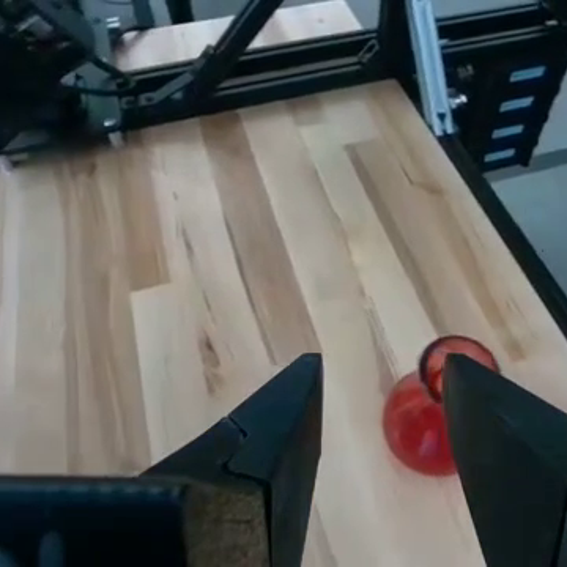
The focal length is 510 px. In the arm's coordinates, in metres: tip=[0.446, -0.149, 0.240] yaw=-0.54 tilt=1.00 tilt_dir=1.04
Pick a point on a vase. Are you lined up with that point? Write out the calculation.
Vase: at (430, 413)
Going straight down, the gripper lands: below the picture
Offset right in the picture ≈ 0.039 m
Offset up in the picture ≈ 0.073 m
Picture right, in the arm's axes = (cos(yaw), sin(yaw)) = (cos(-0.54), sin(-0.54)) = (0.858, -0.514)
Picture up, in the arm's axes = (-sin(yaw), cos(yaw)) = (0.514, 0.858)
Move = offset right * picture right + offset up * picture up = 0.039 * (0.858, -0.514) + 0.073 * (0.514, 0.858) = (0.071, 0.043) m
Goal = tip + move = (0.446, -0.149) + (0.071, 0.043) = (0.517, -0.106) m
Distance to move = sqrt(0.071^2 + 0.043^2) = 0.083 m
Lined up (within 0.02 m)? 0.083 >= 0.02, so no
